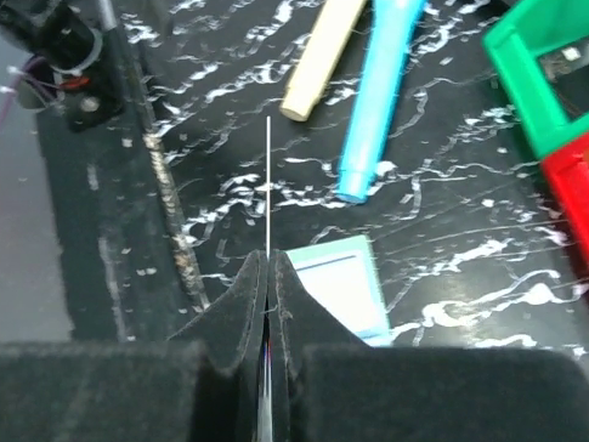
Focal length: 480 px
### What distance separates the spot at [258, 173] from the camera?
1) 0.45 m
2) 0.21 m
1

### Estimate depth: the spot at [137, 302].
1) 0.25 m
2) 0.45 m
2

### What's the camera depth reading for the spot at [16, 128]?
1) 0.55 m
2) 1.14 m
1

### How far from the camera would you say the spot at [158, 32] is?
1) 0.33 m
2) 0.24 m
2

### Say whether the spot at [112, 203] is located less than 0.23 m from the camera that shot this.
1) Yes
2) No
2

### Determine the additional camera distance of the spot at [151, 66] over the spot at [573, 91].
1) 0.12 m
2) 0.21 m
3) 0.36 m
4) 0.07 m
1

